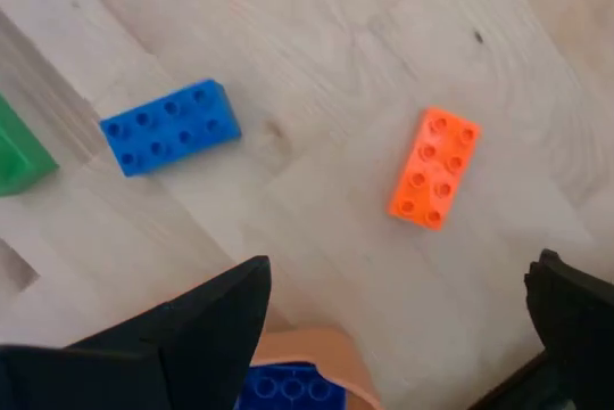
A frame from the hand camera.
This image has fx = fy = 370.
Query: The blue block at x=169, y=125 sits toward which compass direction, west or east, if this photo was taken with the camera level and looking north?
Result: West
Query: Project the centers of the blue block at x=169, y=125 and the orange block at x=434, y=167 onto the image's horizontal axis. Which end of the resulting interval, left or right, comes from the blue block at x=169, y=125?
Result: Left
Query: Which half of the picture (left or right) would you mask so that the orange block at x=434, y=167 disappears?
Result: Right
